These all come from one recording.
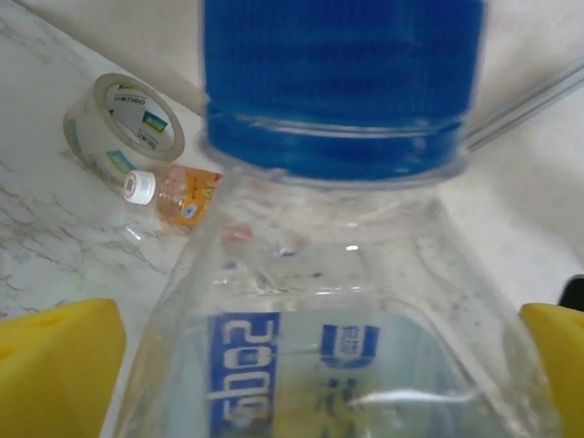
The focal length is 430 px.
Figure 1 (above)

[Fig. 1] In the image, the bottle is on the left.
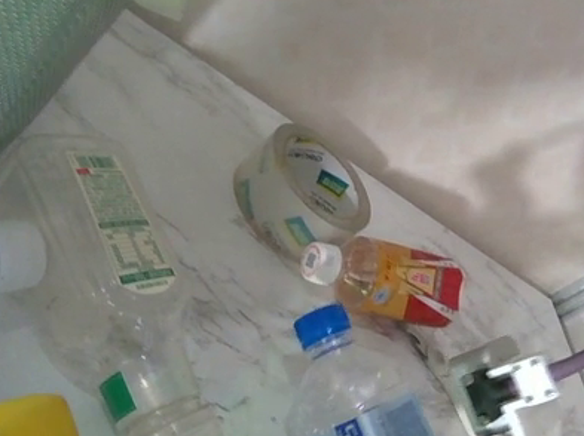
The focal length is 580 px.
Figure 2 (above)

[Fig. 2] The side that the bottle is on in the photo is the right.
